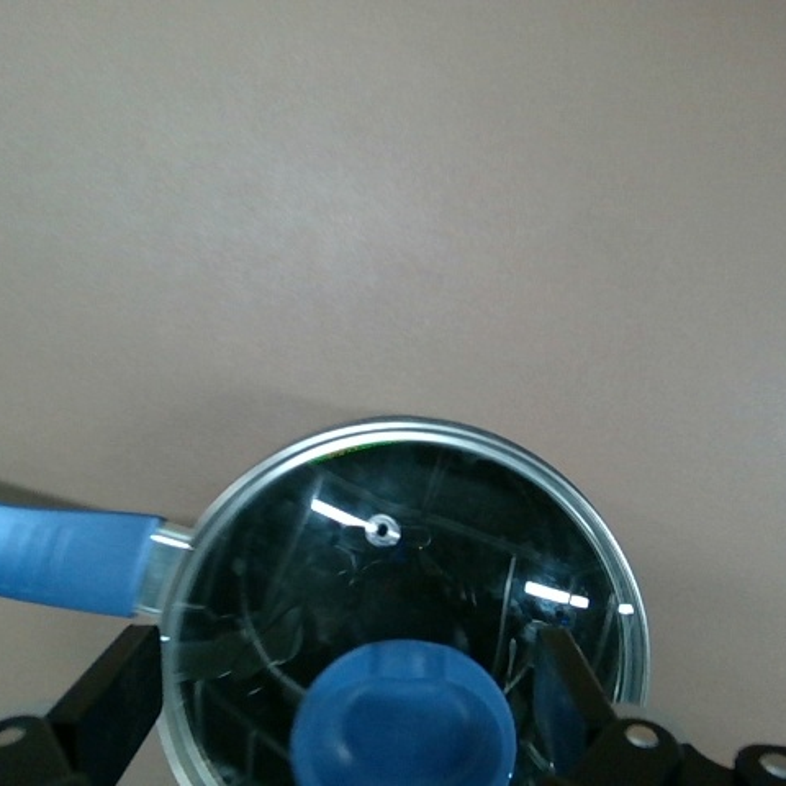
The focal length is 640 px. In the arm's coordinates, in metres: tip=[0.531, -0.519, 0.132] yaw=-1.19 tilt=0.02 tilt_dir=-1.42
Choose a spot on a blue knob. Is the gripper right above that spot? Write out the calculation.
Blue knob: pixel (402, 727)
Going straight down, the gripper lands at: (355, 582)
Error right in the image ~ 0.013 m
Error up in the image ~ -0.018 m
Image right, in the arm's axes = (cos(yaw), sin(yaw)) = (cos(-1.19), sin(-1.19)) = (0.372, -0.928)
Image up, in the arm's axes = (-sin(yaw), cos(yaw)) = (0.928, 0.372)
Move = error right * image right + error up * image up = 0.013 * (0.372, -0.928) + (-0.018) * (0.928, 0.372) = (-0.012, -0.019) m
Target = tip + move = (0.531, -0.519) + (-0.012, -0.019) = (0.519, -0.538) m
Distance to move = sqrt((-0.012)**2 + (-0.019)**2) = 0.022 m
Lined up (within 0.02 m)? 0.022 >= 0.02, so no
